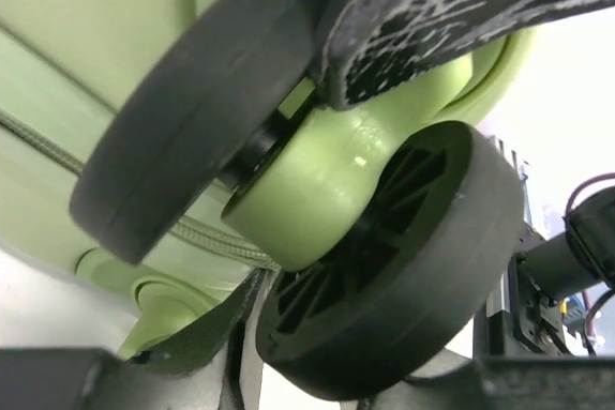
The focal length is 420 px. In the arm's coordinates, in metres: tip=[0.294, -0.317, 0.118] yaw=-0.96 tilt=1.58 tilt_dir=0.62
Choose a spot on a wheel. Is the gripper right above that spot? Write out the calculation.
Wheel: at (350, 323)
Where the gripper would land: (198, 376)
Error right in the image: about -0.031 m (measured in the arm's xy plane; from this camera angle, the point appears right of the landing spot)
Error up in the image: about -0.058 m (measured in the arm's xy plane; from this camera angle, the point appears above the landing spot)
Image right, in the arm's axes = (cos(yaw), sin(yaw)) = (cos(-0.96), sin(-0.96)) = (0.574, -0.819)
Image up, in the arm's axes = (-sin(yaw), cos(yaw)) = (0.819, 0.574)
Move = error right * image right + error up * image up = -0.031 * (0.574, -0.819) + (-0.058) * (0.819, 0.574) = (-0.065, -0.008) m
New position = tip + move = (0.294, -0.317) + (-0.065, -0.008) = (0.229, -0.325) m
Distance to move = sqrt((-0.065)^2 + (-0.008)^2) = 0.065 m
Lined up (within 0.02 m)? 0.065 >= 0.02, so no
